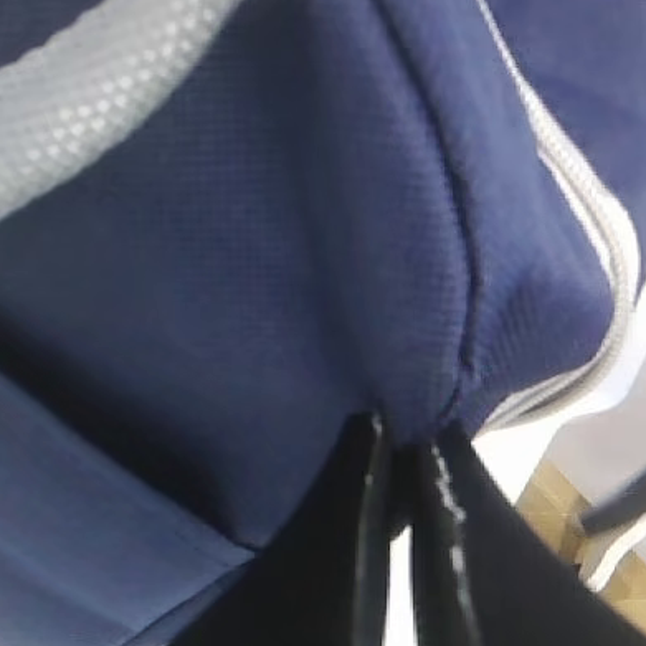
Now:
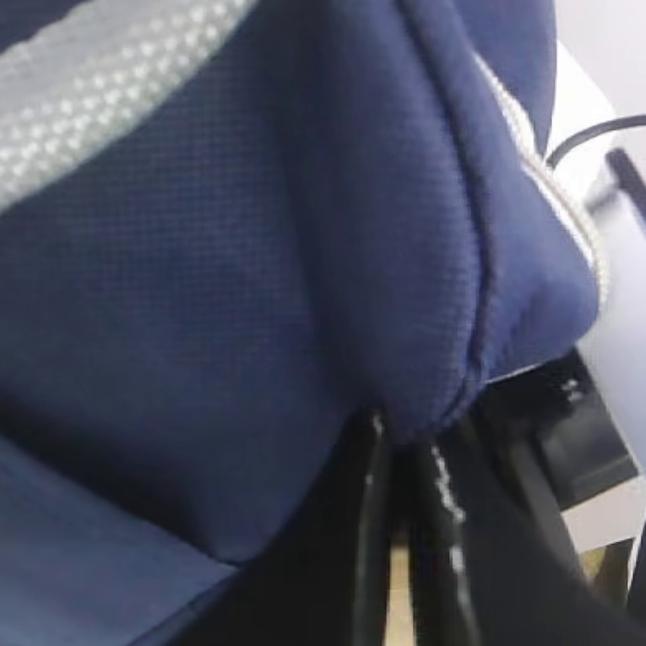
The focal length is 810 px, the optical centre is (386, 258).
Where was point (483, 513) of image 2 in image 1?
on the gripper
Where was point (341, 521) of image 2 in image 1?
on the gripper
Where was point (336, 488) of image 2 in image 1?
on the gripper
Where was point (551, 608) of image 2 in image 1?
on the gripper
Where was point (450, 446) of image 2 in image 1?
on the gripper
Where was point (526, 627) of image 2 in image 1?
on the gripper
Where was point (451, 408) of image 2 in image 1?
on the gripper
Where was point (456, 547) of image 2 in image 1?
on the gripper
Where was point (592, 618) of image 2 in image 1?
on the gripper
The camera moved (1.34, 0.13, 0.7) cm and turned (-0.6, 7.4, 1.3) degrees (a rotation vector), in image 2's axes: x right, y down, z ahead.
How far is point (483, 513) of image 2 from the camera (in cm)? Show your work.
Same point in image 1: it moves with the camera, so can't triangulate
Depth ~ 8.8 cm
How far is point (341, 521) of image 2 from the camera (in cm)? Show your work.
Same point in image 1: it moves with the camera, so can't triangulate
Depth ~ 8.7 cm
